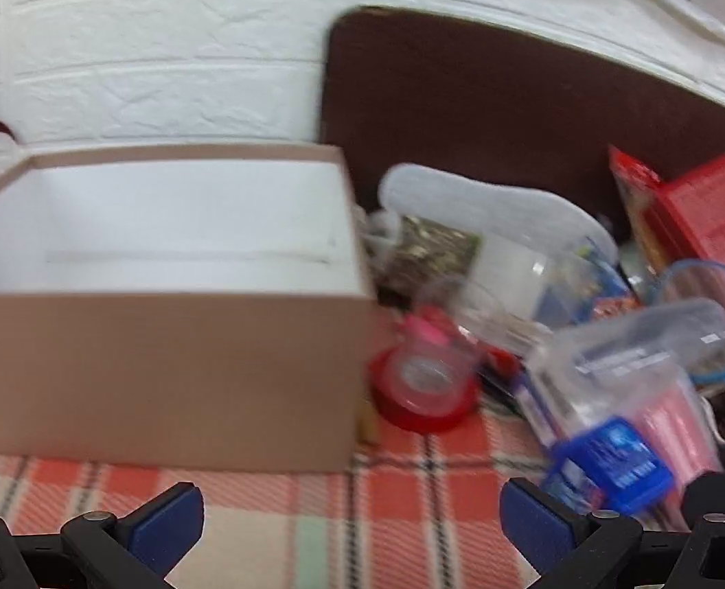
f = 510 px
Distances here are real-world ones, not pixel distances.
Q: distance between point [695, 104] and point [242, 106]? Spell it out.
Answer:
forty-four centimetres
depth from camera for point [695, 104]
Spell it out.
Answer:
forty-one centimetres
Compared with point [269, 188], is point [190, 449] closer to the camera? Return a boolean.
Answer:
true
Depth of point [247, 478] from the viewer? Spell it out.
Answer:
twenty-eight centimetres
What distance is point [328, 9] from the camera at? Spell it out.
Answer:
forty centimetres
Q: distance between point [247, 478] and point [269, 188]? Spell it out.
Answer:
twenty-seven centimetres
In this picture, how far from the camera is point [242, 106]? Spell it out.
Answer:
forty-four centimetres
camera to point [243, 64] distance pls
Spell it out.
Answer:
forty-two centimetres
